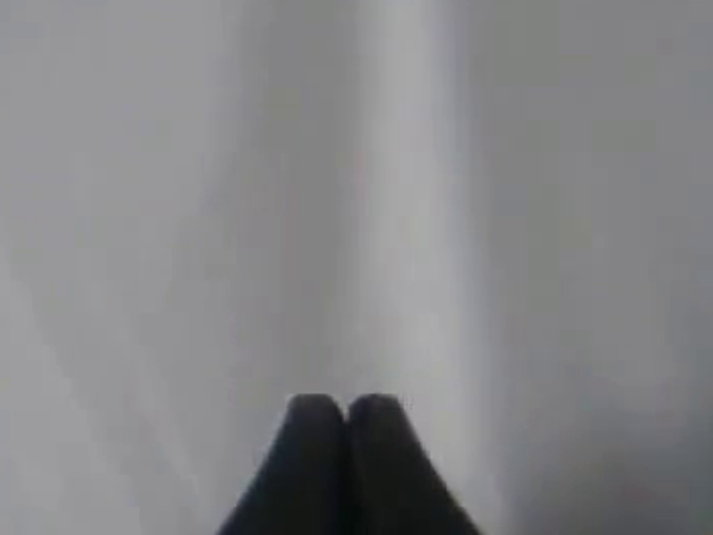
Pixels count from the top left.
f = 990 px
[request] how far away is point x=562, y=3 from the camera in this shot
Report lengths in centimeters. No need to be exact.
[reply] 76 centimetres
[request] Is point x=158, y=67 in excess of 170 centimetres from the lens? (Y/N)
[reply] N
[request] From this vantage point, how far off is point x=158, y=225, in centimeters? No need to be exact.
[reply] 70 centimetres
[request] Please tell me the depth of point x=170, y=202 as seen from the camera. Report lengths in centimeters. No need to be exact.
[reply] 70 centimetres
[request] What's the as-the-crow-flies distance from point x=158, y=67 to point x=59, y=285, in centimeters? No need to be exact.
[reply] 17 centimetres
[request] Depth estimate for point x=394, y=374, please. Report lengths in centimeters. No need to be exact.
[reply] 78 centimetres
